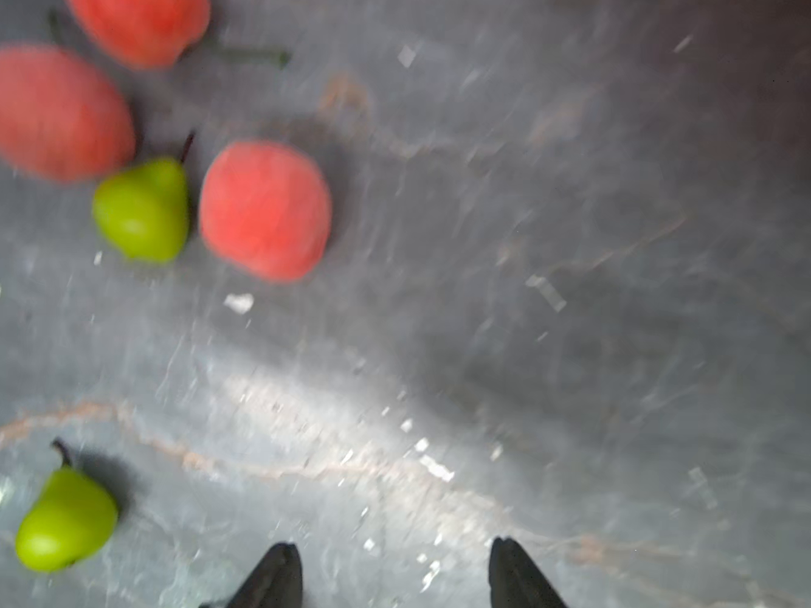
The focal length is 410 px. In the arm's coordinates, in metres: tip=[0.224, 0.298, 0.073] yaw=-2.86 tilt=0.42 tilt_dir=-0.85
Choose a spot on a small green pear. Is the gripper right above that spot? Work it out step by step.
Small green pear: at (67, 526)
Where the gripper would land: (419, 452)
Offset right in the picture: about -0.132 m
Offset up in the picture: about -0.026 m
Picture right, in the arm's axes = (cos(yaw), sin(yaw)) = (cos(-2.86), sin(-2.86)) = (-0.961, -0.278)
Picture up, in the arm's axes = (-sin(yaw), cos(yaw)) = (0.278, -0.961)
Move = offset right * picture right + offset up * picture up = -0.132 * (-0.961, -0.278) + (-0.026) * (0.278, -0.961) = (0.120, 0.062) m
Target = tip + move = (0.224, 0.298) + (0.120, 0.062) = (0.344, 0.360) m
Length of the move = sqrt(0.120^2 + 0.062^2) = 0.135 m
Lined up (within 0.02 m)? 0.135 >= 0.02, so no
